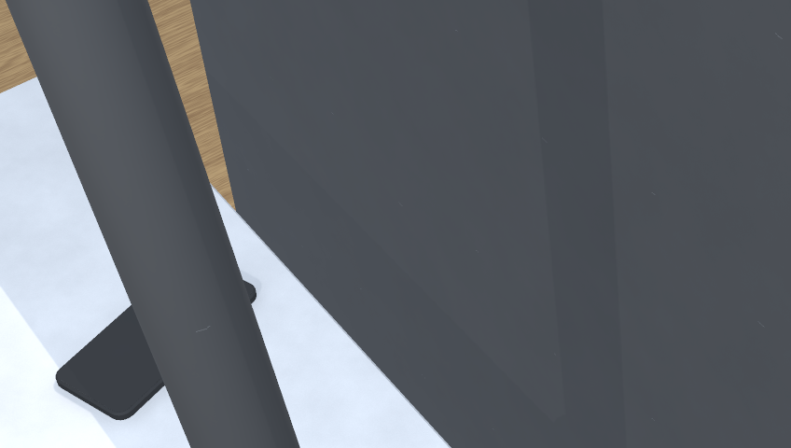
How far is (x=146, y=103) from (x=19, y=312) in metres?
0.753

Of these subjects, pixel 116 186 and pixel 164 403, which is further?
pixel 164 403

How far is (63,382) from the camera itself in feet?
4.172

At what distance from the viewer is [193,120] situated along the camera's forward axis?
9.123 feet

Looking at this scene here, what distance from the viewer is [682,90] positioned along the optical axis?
37.34 inches

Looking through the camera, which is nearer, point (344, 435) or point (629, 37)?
point (629, 37)

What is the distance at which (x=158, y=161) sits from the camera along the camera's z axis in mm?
638

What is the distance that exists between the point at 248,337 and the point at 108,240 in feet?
0.265

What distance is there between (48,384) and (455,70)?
14.73 inches

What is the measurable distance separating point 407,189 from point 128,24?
0.767 meters

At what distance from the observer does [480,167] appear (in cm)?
122.1

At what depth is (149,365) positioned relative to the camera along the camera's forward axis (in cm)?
127.5

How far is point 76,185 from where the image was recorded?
1.438m

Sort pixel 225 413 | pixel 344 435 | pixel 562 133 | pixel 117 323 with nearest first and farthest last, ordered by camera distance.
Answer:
pixel 225 413 → pixel 562 133 → pixel 344 435 → pixel 117 323

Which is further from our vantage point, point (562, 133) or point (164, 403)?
point (164, 403)

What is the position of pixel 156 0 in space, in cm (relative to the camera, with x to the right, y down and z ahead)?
(-40.5, -37.8, 302.3)

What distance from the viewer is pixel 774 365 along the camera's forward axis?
3.266ft

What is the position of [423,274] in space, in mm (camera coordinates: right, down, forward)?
(22, 40, 1411)

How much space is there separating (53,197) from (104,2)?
0.864 metres

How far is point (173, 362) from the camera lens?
714mm

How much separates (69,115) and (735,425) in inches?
22.54

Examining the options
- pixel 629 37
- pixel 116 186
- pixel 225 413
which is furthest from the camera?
pixel 629 37

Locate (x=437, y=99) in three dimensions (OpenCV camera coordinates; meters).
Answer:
(0.029, -0.086, 1.231)
